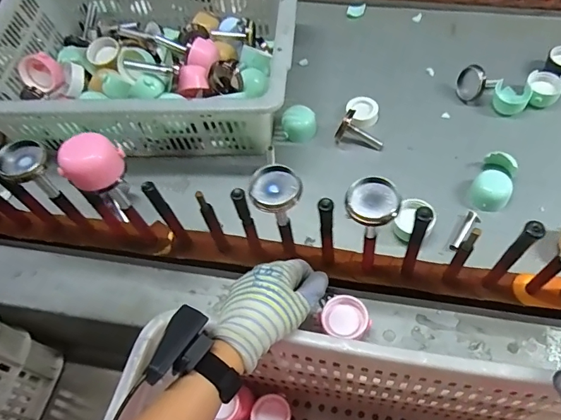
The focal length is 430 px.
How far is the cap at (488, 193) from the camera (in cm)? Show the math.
Edges: (468, 189), (513, 189)
True size ≈ 6.8 cm
Size in pixels = 513 - 468 = 45 px
Distance = focal length · true size / size in pixels = 430 · 6.8 / 45 = 65.0 cm
